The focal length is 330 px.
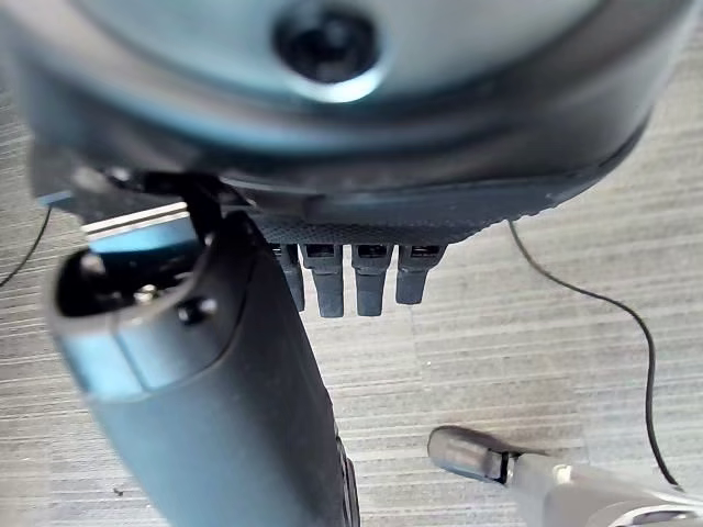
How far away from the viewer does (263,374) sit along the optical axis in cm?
5.2

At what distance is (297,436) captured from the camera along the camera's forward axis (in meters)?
0.060

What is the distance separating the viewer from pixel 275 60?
0.046 metres

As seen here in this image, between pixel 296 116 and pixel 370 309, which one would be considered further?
pixel 370 309

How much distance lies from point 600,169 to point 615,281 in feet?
2.135

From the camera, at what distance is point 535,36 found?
45 mm

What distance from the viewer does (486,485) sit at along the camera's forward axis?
56.4 centimetres

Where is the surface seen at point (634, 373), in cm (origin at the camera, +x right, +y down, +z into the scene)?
(46.6, 16.3, 54.3)

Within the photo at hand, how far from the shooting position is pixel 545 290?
0.583 meters

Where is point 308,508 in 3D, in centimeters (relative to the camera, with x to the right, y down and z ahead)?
(-0.8, 4.7, 6.6)

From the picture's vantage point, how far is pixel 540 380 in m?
0.566

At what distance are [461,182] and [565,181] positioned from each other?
2.0 cm

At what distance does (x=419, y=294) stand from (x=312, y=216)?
10.7 cm

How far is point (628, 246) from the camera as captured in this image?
0.573m

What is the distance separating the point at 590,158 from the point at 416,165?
33mm

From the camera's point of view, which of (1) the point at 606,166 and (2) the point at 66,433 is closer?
(1) the point at 606,166

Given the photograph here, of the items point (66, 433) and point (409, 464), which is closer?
point (409, 464)

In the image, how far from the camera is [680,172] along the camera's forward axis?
1.880ft

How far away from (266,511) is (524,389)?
61.8 cm

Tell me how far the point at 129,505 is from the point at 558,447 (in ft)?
2.776

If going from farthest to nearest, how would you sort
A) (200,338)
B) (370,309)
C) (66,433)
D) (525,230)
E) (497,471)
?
(66,433) → (525,230) → (497,471) → (370,309) → (200,338)

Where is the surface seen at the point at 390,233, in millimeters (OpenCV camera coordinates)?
(11, -11, 88)

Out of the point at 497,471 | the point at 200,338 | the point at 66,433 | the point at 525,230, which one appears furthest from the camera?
the point at 66,433
